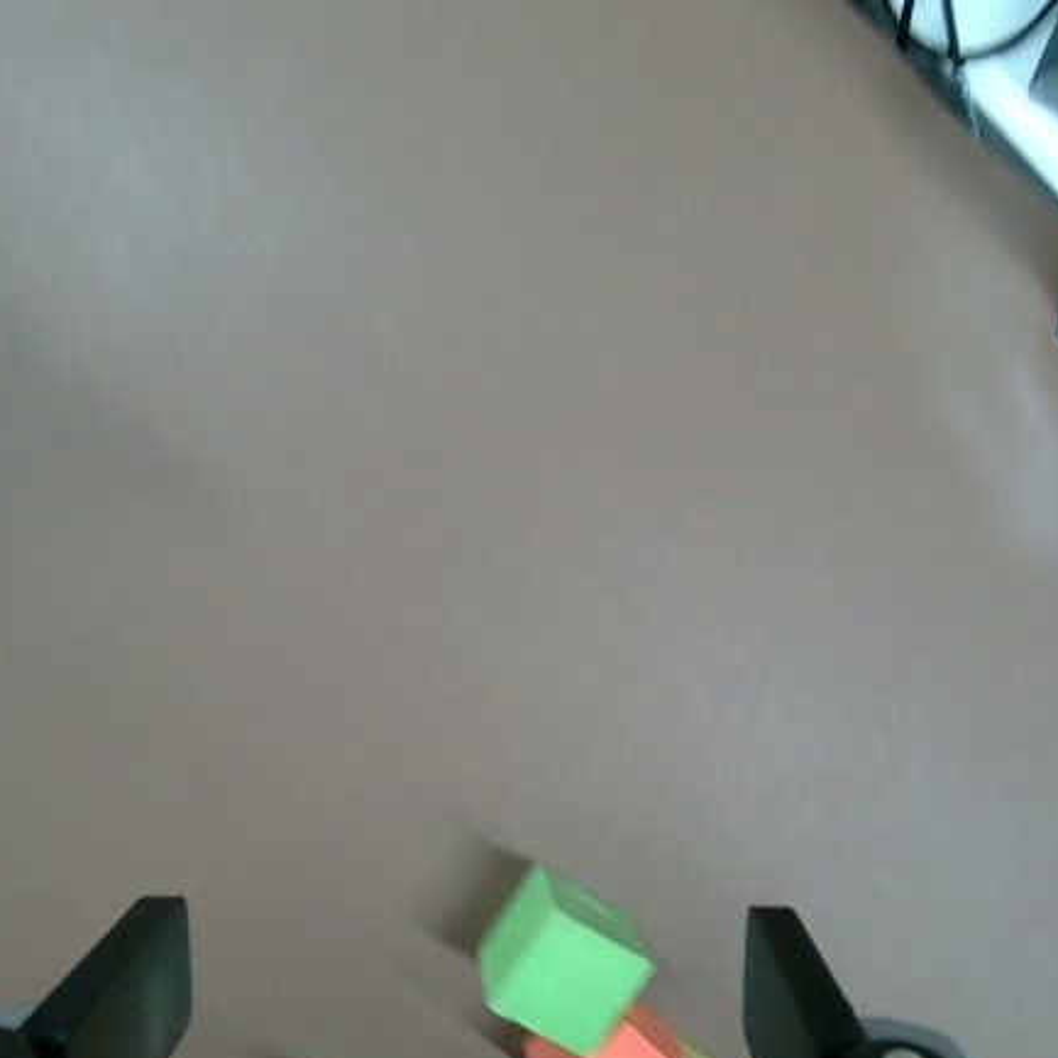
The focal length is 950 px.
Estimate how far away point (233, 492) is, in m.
0.48
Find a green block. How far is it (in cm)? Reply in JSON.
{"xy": [560, 959], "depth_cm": 45.9}
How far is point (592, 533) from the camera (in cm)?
50.8
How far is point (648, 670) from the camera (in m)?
0.52
